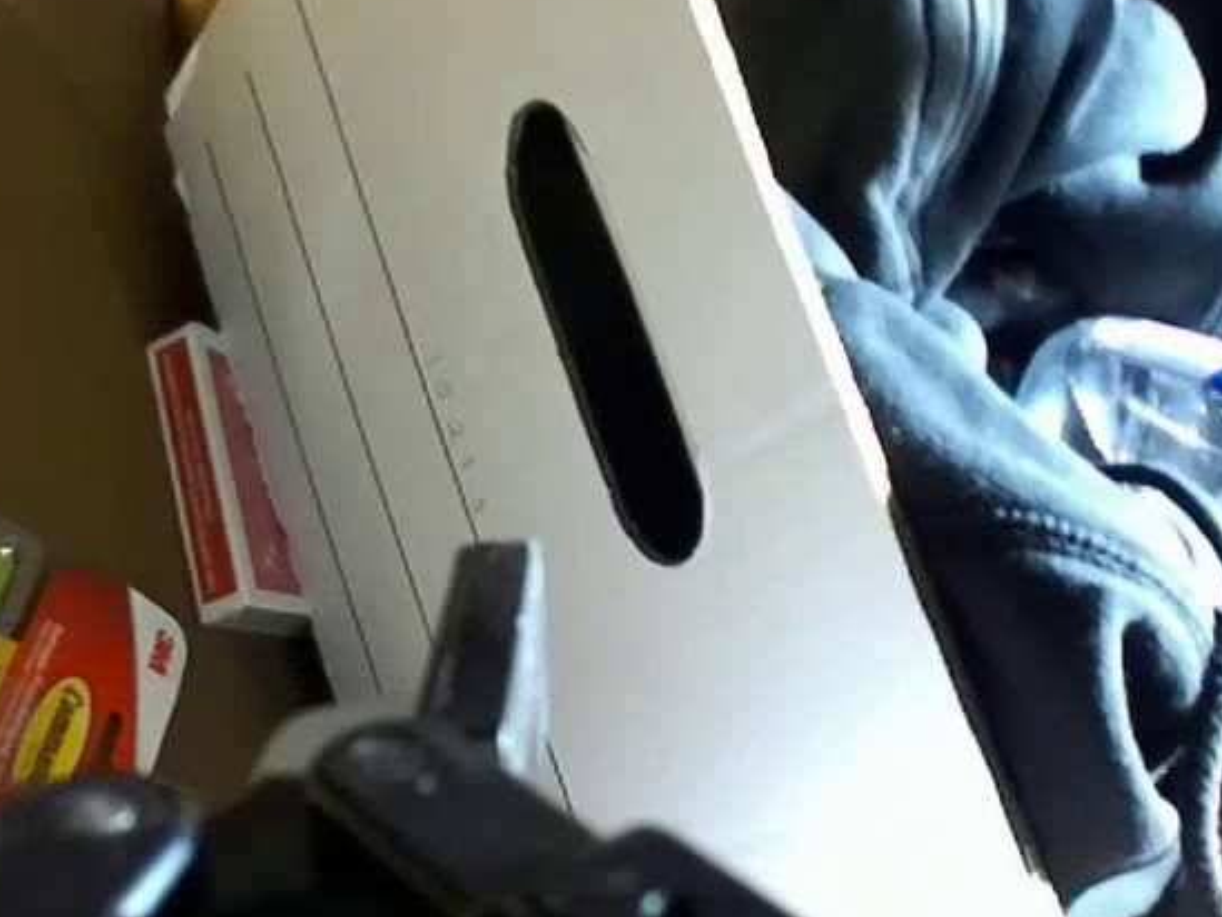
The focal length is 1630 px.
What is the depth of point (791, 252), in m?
0.294
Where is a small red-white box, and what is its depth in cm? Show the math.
Pixel: (239, 553)
Endpoints: (198, 326), (256, 630)
Apparent size = sqrt((256 - 198)**2 + (630 - 326)**2) = 309 px
Physical size ~ 9.5 cm
Depth = focal length * physical size / apparent size = 1630 * 9.5 / 309 = 50.1 cm
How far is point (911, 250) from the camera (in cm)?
37.1
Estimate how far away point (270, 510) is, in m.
0.494
